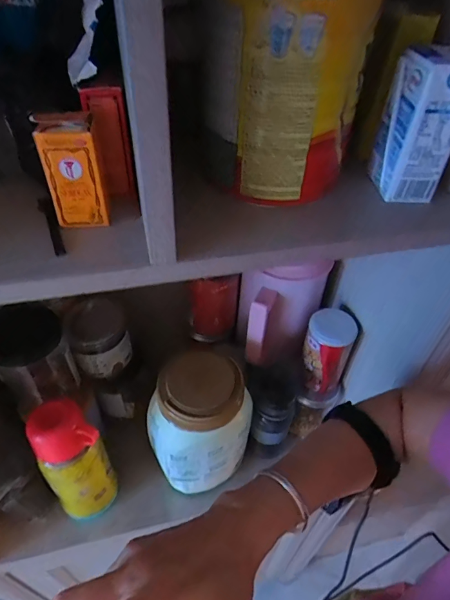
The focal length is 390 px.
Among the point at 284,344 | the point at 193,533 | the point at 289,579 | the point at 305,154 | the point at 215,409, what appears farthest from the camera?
the point at 289,579

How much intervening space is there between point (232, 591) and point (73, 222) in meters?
0.266

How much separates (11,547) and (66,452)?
0.726ft

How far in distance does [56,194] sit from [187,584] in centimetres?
26.4

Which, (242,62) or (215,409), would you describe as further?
(215,409)

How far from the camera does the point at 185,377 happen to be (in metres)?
0.486

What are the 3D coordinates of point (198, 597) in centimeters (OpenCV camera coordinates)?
(-1.5, 16.9, 22.3)

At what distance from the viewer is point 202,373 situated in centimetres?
49.4

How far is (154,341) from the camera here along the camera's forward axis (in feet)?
2.059

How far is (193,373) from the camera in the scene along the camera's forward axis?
0.492m

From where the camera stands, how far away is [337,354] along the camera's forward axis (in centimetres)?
52.6

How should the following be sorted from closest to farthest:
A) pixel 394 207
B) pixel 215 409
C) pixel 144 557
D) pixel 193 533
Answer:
pixel 144 557
pixel 193 533
pixel 394 207
pixel 215 409

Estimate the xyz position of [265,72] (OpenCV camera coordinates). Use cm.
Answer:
(2.7, -15.3, 26.4)

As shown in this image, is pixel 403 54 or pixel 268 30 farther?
pixel 403 54

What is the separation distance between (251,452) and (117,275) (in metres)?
0.456

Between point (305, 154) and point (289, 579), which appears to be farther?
point (289, 579)

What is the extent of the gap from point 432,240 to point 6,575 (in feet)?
2.307

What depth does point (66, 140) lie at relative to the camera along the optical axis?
0.255 metres

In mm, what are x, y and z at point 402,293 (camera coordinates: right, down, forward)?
(205, -8, 452)

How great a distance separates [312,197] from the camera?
1.082 feet

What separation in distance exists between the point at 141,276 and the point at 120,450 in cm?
50.5

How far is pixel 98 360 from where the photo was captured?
544mm

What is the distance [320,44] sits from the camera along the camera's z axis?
253 millimetres
